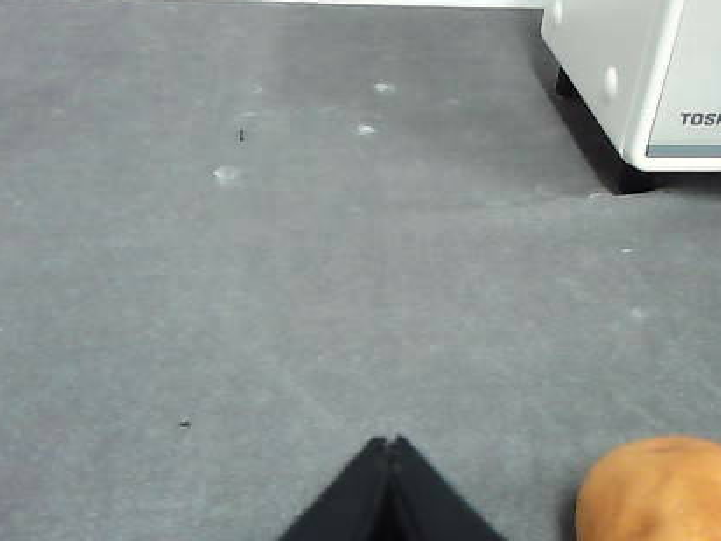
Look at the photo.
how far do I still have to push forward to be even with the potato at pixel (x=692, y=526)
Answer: About 2.1in, forward only.
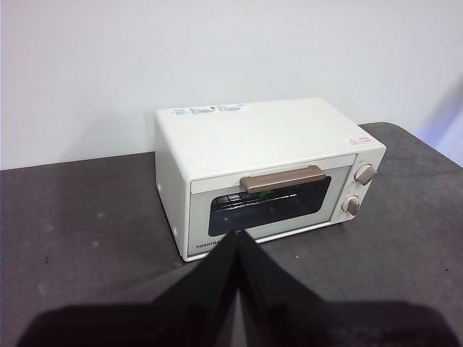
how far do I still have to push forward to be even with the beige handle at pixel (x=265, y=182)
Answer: About 13.1in, forward only.
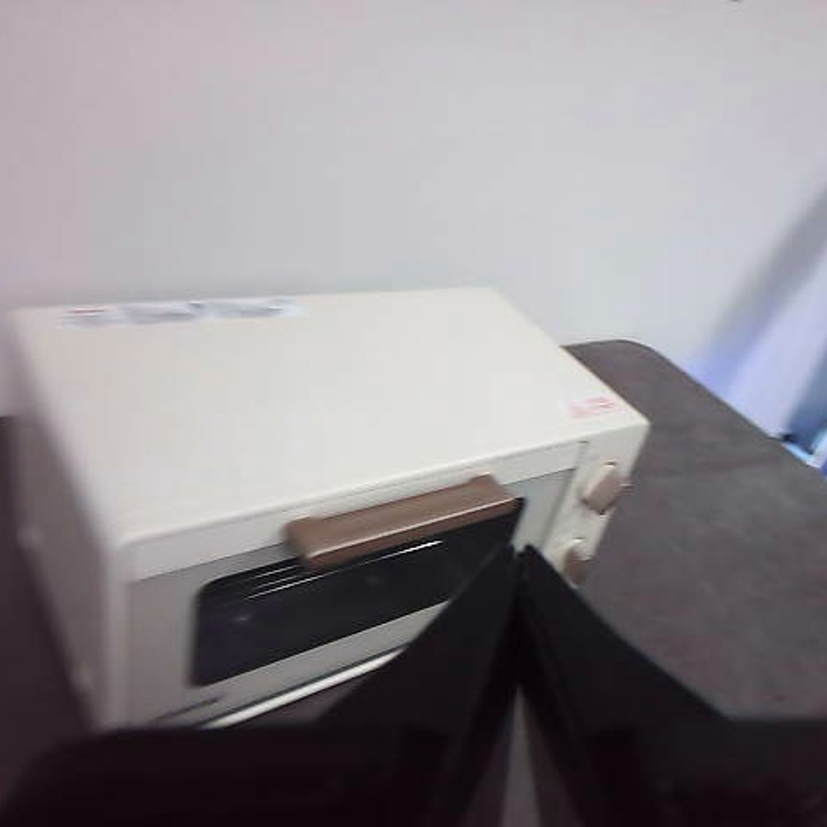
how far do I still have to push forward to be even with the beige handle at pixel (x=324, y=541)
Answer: About 9.5in, forward only.
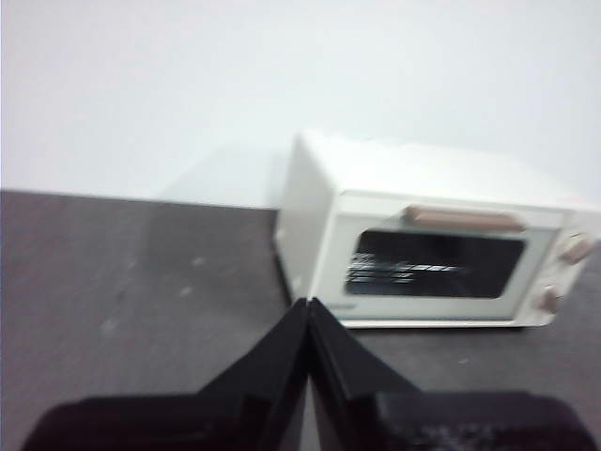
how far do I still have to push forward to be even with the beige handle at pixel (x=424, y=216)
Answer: About 11.8in, forward only.
